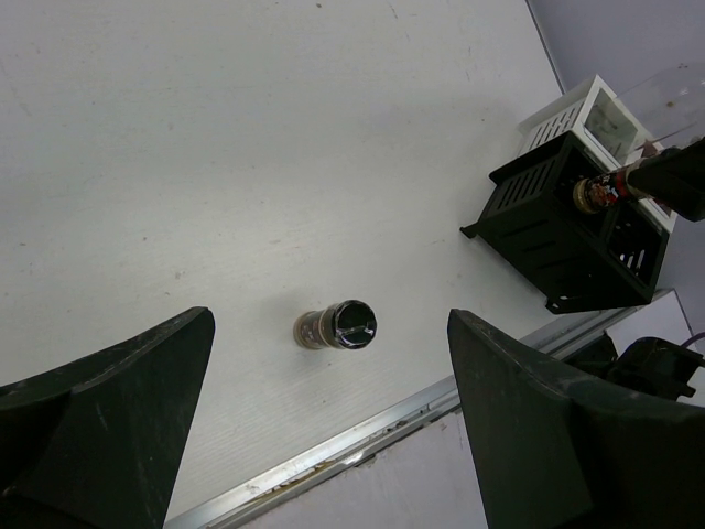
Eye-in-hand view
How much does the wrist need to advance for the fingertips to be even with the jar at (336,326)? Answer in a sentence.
The approach-axis offset between the TCP and the jar at (336,326) is 4.1 inches.
